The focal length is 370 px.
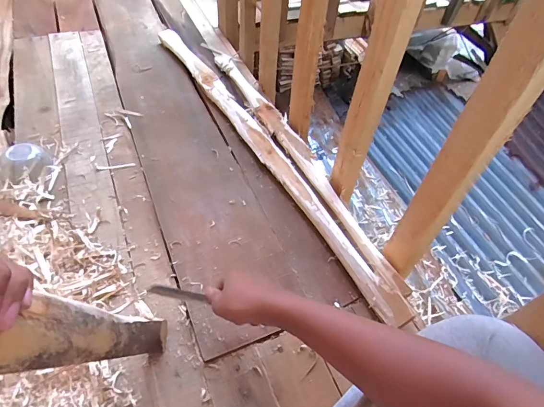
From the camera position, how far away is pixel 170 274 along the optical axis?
2.065ft

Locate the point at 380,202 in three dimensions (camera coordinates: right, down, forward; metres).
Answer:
(0.392, -0.003, 1.338)

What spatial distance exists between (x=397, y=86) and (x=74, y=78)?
1.30 meters

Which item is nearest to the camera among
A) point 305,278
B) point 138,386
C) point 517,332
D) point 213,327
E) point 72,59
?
point 517,332

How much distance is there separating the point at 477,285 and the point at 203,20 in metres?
1.29

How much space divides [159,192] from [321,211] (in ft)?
1.05

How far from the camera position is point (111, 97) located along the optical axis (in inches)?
36.19

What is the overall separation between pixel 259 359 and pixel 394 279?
0.26 metres

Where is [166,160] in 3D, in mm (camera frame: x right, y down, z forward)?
(-225, -92, 788)

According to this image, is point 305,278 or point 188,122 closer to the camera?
point 305,278

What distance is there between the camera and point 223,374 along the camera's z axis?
537 millimetres

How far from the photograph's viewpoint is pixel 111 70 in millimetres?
1005

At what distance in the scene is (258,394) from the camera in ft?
1.73

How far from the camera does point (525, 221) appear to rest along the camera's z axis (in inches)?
58.24

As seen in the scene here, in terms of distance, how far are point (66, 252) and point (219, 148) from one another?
363 mm

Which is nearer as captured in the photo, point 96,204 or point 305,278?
point 305,278

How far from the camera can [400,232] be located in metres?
0.61

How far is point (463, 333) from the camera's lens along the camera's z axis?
0.41m

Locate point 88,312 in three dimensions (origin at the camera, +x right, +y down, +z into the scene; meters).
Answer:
(-0.153, 0.091, 0.308)

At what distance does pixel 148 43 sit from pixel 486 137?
3.307ft

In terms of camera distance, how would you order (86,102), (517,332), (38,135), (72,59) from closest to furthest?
(517,332) < (38,135) < (86,102) < (72,59)

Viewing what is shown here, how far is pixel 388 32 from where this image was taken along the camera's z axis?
53.3 centimetres

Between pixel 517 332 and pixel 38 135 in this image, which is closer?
pixel 517 332
